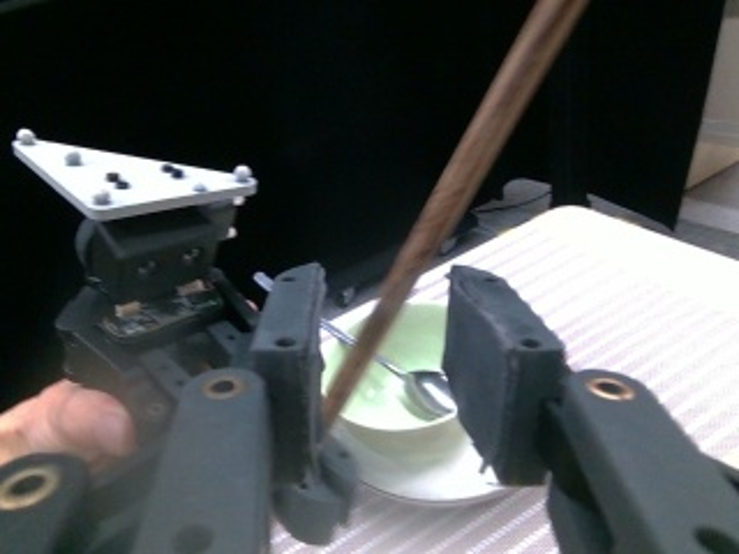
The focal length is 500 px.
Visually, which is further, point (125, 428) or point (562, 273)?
point (562, 273)

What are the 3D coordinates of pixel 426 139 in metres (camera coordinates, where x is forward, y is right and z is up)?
(1.467, 0.162, 0.400)

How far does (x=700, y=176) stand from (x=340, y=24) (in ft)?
4.532

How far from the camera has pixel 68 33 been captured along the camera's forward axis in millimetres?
895

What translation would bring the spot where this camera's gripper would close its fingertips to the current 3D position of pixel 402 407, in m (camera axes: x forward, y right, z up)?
(0.259, 0.022, -0.088)

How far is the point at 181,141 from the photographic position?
3.594 feet

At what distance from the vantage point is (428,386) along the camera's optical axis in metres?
0.361

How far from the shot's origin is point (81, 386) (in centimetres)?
17.7

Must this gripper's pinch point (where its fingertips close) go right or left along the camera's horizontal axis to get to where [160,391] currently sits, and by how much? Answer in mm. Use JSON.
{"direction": "left", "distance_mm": 74}

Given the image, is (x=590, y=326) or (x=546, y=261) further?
(x=546, y=261)

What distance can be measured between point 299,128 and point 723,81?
117.8 centimetres

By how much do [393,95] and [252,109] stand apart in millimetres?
397

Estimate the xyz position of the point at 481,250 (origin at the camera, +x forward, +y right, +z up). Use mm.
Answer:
(565, 123, 30)

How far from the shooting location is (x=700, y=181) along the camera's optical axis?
1807mm

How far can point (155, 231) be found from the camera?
0.173 m

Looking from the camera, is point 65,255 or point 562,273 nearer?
point 562,273

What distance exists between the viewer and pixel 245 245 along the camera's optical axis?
1292 millimetres

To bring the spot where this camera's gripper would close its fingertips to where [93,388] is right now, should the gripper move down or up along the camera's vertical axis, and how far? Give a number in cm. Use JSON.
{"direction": "down", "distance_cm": 3.2}

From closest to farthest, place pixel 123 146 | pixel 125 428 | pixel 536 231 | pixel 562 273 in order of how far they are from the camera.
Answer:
pixel 125 428 → pixel 562 273 → pixel 536 231 → pixel 123 146

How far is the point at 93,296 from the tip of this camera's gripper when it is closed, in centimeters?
13.5

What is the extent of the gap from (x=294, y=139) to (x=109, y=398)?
1.150 meters

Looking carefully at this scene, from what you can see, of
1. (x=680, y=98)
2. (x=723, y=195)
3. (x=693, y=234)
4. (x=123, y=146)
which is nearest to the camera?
(x=123, y=146)

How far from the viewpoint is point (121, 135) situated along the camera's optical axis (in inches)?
40.22

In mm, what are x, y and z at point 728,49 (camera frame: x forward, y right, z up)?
(1383, 953, 606)

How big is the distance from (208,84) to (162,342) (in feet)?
3.392

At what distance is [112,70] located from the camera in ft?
3.155

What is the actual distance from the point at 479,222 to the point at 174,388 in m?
1.663
